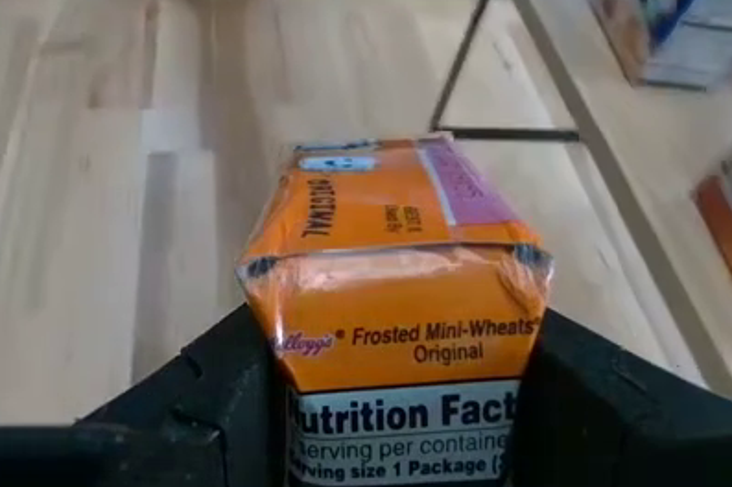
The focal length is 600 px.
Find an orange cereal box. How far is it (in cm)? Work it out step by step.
Pixel: (393, 272)
Edge pixels: (267, 336), (536, 330)
Span in the image = √((536 - 267)² + (336 - 330)²) = 269 px
True span ≈ 3.5 cm
Depth = focal length × true span / span in the image = 600 × 3.5 / 269 = 7.8 cm
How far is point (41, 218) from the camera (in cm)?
35.3
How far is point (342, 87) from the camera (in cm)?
47.0
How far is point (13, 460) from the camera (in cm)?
3.5
